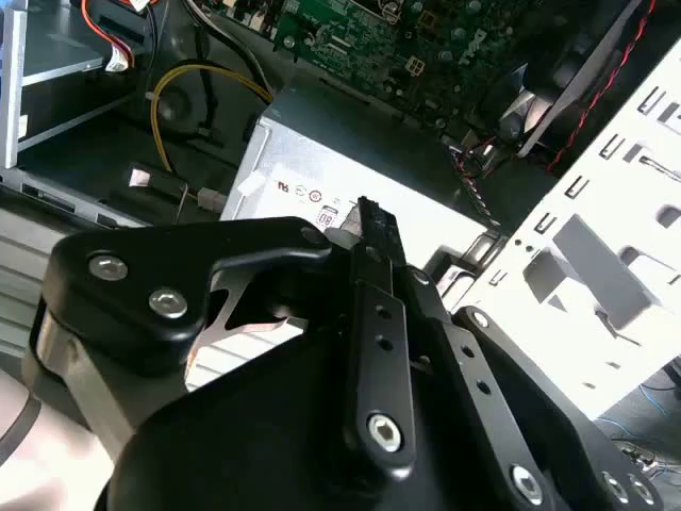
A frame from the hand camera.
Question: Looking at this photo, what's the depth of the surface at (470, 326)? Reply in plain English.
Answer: The estimated depth of the surface at (470, 326) from the camera is 11.7 centimetres.

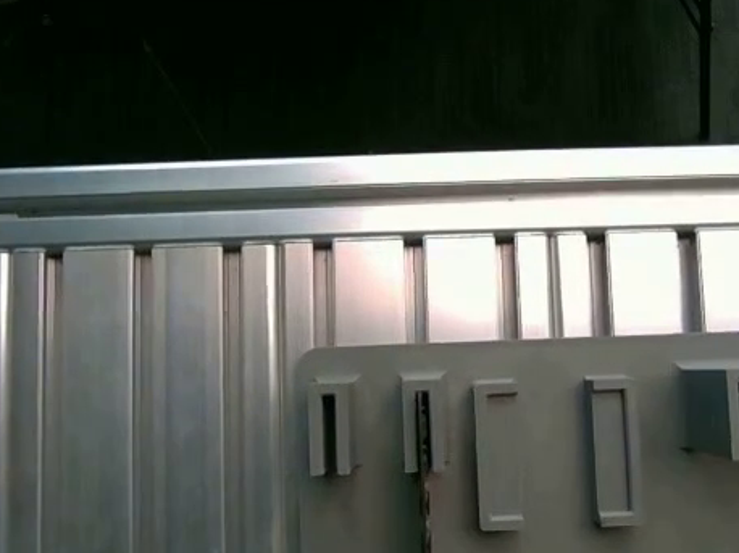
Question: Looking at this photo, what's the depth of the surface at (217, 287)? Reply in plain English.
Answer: The estimated depth of the surface at (217, 287) from the camera is 28.4 centimetres.

